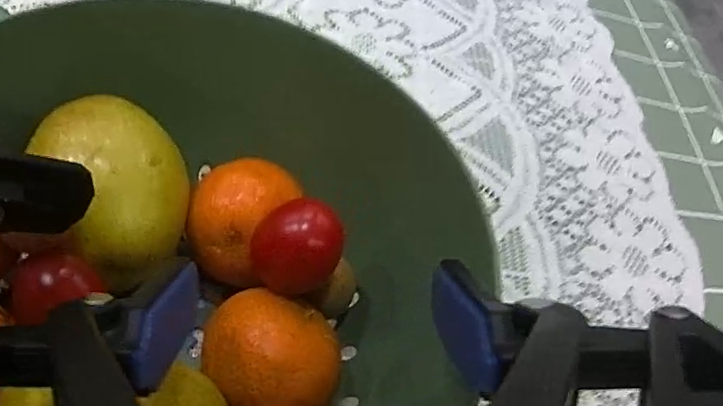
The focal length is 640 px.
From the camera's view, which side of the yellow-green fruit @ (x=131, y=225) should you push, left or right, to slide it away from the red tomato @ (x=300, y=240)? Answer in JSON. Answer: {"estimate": "right"}
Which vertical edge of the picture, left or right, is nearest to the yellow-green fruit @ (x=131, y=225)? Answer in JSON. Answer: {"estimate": "left"}
